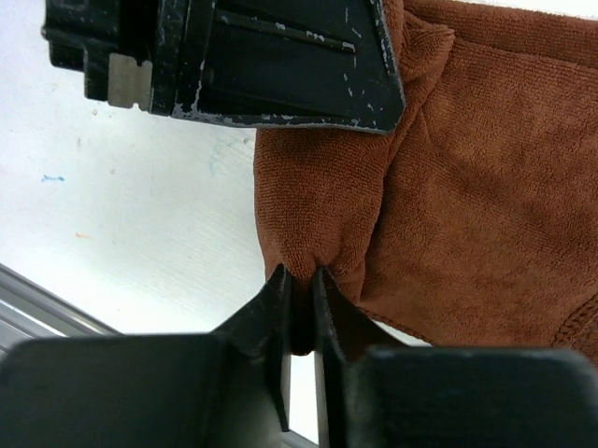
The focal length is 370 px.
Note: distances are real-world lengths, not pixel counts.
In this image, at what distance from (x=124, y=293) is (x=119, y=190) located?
2.74 inches

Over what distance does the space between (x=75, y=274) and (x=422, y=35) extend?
0.801 ft

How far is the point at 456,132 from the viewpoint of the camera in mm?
150

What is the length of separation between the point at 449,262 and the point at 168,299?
167 millimetres

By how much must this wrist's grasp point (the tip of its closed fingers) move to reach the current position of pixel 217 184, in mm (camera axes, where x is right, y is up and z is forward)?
(-46, 42, 46)

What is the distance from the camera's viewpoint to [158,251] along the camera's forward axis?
21.9cm

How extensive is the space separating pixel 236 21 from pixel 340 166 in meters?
0.061

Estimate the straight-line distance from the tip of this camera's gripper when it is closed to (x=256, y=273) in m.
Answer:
0.067

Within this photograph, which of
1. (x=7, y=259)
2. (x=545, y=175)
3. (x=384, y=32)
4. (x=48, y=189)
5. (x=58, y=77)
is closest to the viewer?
(x=384, y=32)

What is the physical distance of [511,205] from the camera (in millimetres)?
154

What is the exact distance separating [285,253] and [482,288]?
0.317ft

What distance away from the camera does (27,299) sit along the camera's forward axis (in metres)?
0.255

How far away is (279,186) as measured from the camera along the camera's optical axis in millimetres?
127

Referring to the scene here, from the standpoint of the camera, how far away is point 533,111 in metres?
0.143

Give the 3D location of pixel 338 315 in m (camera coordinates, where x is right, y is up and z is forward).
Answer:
(0.008, -0.021, 0.092)

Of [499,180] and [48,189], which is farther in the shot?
[48,189]

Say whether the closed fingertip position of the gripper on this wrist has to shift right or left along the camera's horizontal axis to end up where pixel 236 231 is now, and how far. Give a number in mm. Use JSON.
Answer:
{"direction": "left", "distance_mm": 37}

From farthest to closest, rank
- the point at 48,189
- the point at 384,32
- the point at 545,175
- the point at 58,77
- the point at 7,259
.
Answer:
the point at 7,259, the point at 48,189, the point at 58,77, the point at 545,175, the point at 384,32

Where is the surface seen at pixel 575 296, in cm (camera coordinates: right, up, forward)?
(11.6, -2.9, 15.7)

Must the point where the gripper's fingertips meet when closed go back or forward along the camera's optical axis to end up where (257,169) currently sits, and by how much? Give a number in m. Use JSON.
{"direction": "back", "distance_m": 0.020}

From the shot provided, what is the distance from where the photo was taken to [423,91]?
0.144 meters

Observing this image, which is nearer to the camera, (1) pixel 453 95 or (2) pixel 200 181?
(1) pixel 453 95

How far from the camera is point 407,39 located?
0.449ft

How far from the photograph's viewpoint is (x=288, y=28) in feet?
0.294

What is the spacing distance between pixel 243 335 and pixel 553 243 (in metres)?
0.139

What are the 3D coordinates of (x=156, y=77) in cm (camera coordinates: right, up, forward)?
(-2.9, 3.0, 7.1)
